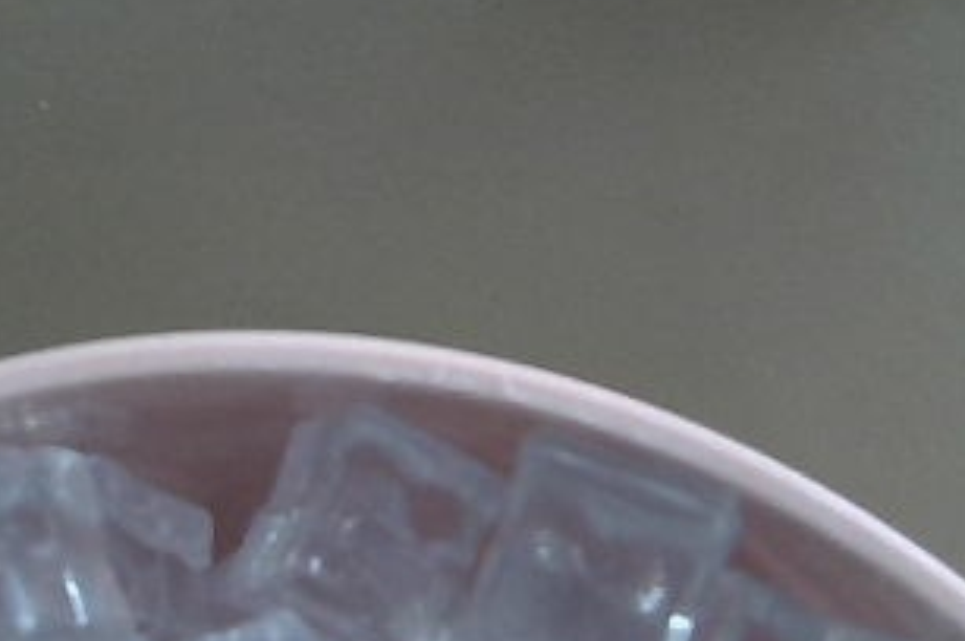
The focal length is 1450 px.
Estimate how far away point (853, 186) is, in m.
0.220
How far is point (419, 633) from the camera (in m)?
0.159
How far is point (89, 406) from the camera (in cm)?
14.2
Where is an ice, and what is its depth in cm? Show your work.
Pixel: (608, 554)
Opposite edges: (488, 554), (689, 625)
Size in pixels = sqrt((689 - 488)^2 + (625 - 554)^2) = 213 px
Real size: about 2.2 cm
Distance from the camera = focal length * real size / size in pixels = 1450 * 2.2 / 213 = 15.0 cm
